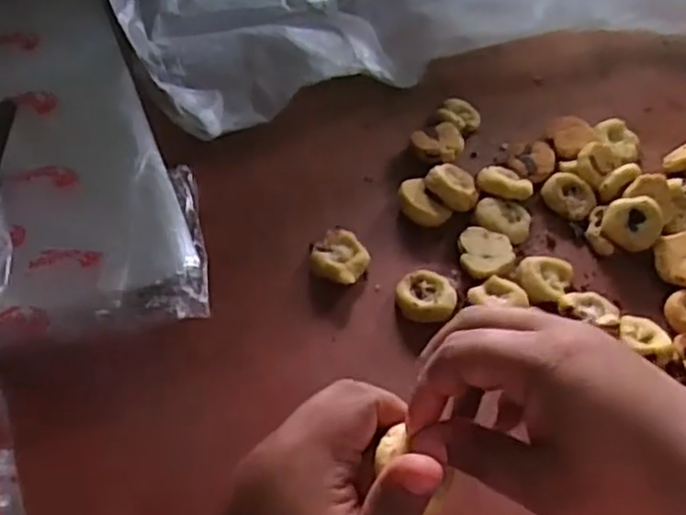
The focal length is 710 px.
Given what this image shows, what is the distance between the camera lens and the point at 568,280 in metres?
0.491

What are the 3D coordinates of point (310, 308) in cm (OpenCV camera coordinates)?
(-2.1, 3.3, 46.3)

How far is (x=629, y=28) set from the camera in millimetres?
651

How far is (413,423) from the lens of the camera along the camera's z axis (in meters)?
0.298

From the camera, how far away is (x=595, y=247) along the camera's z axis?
1.669 ft

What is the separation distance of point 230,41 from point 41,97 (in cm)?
14.3

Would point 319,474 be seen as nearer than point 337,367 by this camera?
Yes

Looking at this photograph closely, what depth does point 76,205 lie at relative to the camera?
46.8 centimetres

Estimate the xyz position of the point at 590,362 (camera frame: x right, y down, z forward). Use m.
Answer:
(0.091, 0.039, 0.261)

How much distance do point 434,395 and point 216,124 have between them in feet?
0.973

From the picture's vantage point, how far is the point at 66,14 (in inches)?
22.06

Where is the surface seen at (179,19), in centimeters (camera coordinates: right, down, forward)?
(-12.0, -17.4, 52.0)

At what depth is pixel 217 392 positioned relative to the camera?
1.376 ft

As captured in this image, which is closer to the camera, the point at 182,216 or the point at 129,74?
the point at 182,216

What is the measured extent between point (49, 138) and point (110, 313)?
0.156 meters

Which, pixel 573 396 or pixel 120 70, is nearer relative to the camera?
pixel 573 396

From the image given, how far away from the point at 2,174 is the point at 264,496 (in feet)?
0.981

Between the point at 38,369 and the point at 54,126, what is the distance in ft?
0.634

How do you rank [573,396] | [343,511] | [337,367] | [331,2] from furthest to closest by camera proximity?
1. [331,2]
2. [337,367]
3. [343,511]
4. [573,396]

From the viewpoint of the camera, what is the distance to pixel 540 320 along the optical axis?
0.289 meters

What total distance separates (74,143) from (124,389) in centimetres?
19.2

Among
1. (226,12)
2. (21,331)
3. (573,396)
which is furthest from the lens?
(226,12)

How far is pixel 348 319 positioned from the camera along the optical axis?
1.515 ft
